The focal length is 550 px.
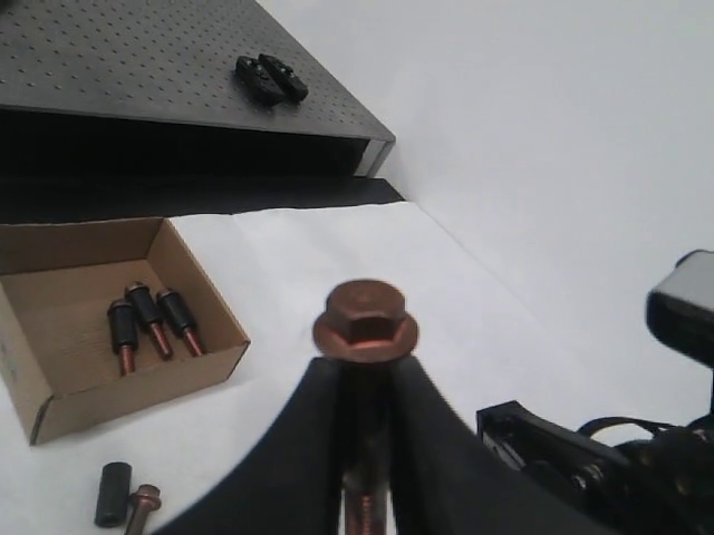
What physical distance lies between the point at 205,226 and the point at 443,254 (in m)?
0.363

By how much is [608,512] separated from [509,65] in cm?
68.1

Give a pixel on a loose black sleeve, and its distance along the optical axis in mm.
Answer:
(113, 493), 334 mm

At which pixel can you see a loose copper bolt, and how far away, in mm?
[143, 507], 339 mm

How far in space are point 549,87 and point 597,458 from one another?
630 mm

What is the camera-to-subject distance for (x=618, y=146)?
0.682 m

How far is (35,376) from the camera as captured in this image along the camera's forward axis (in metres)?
0.331

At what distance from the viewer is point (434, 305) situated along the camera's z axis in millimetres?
693

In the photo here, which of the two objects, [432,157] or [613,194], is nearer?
[613,194]

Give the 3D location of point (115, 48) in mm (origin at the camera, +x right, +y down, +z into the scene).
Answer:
(-287, -232, 659)

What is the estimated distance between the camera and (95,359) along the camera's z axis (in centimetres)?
41.5

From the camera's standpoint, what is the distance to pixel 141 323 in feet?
1.467

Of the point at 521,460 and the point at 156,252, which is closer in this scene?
the point at 521,460

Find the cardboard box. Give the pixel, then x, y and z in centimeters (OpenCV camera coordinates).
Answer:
(202,357), at (-11.3, 8.2, 40.1)

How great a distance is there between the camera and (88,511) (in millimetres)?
335

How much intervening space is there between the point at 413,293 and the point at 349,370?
23.64 inches

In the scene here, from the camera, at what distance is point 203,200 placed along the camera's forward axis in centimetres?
63.4

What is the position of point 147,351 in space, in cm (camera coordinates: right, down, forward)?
(-16.6, 8.6, 43.8)

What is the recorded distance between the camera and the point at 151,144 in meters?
0.602

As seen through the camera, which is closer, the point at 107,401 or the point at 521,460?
the point at 521,460
